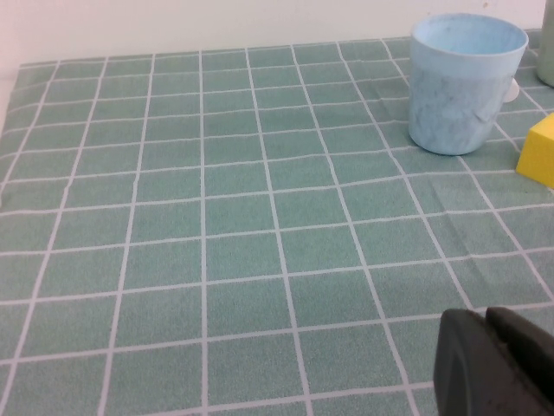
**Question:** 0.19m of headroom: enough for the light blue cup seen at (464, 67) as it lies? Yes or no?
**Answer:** yes

